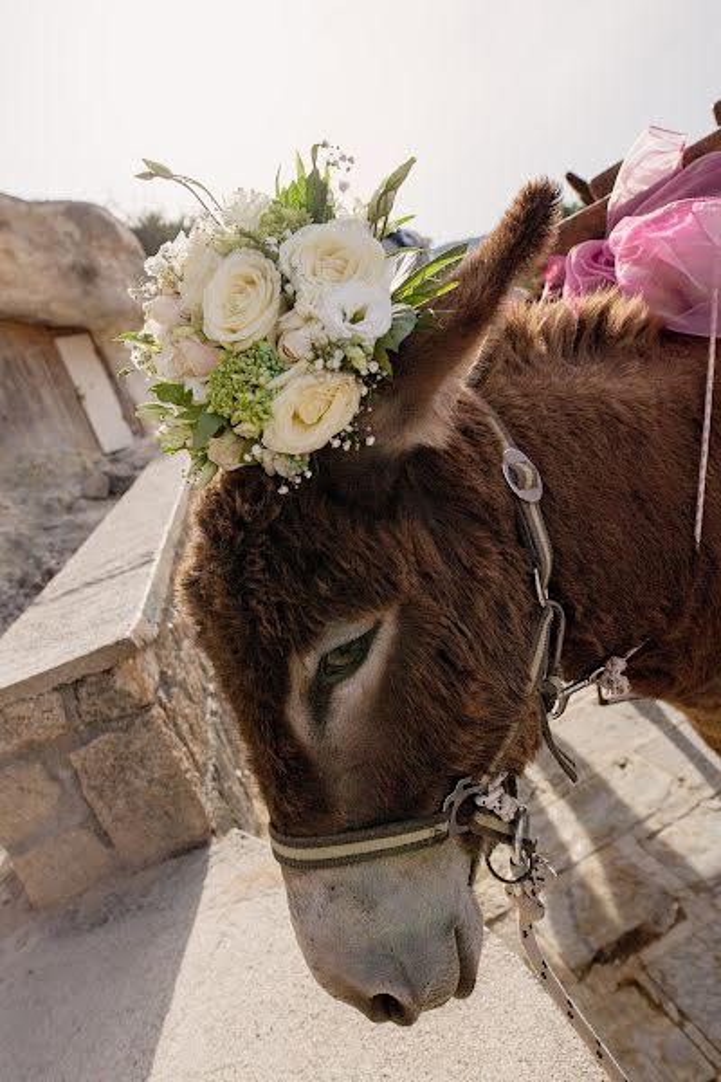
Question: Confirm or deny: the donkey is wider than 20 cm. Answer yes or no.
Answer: Yes

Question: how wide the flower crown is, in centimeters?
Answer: 25.6 cm

